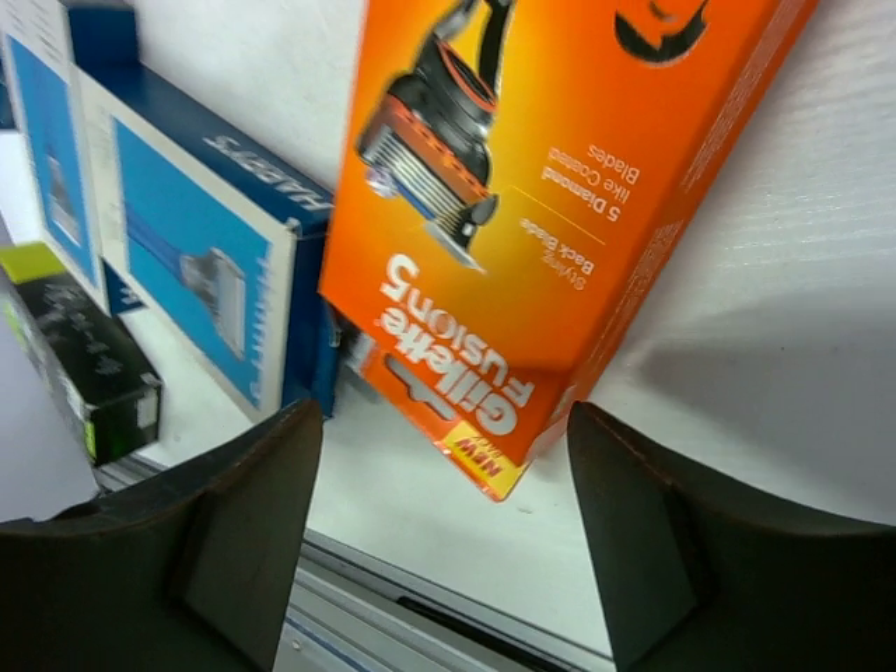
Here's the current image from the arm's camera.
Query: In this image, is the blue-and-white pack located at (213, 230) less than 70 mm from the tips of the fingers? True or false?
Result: False.
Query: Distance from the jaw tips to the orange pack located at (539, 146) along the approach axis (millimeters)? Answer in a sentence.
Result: In the pointing direction, the distance still to close between the jaws and the orange pack located at (539, 146) is 31 mm.
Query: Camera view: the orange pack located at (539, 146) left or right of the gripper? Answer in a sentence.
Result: To reach the orange pack located at (539, 146), the hand has to go right.
